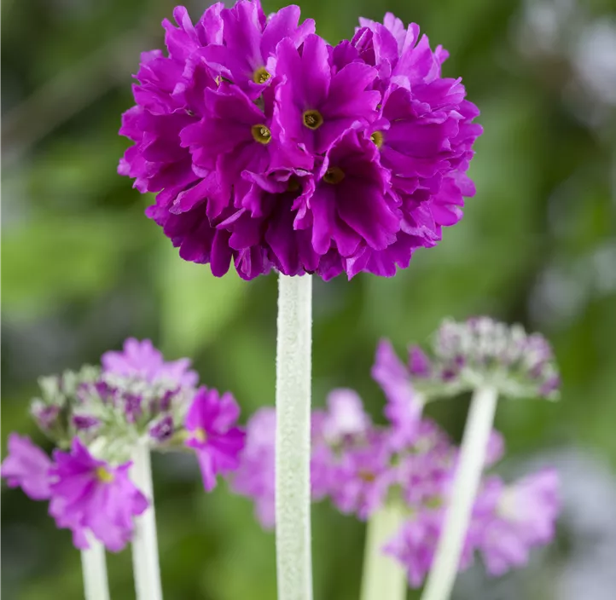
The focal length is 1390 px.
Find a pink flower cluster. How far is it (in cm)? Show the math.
Pixel: (405, 480)
Edges: (249, 426), (554, 528)
Size in pixels = √((554 - 249)² + (528 - 426)²) = 322 px
True size ≈ 6.9 cm
Distance from the camera = focal length × true size / size in pixels = 1390 × 6.9 / 322 = 29.8 cm
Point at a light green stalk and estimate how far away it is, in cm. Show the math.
Pixel: (462, 494)
Edges: (437, 598), (488, 387)
Size in pixels = √((488 - 437)² + (598 - 387)²) = 217 px
True size ≈ 4.1 cm
Distance from the camera = focal length × true size / size in pixels = 1390 × 4.1 / 217 = 26.3 cm
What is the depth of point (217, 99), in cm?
20.8
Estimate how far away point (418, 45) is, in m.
0.220
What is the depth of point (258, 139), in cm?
21.5
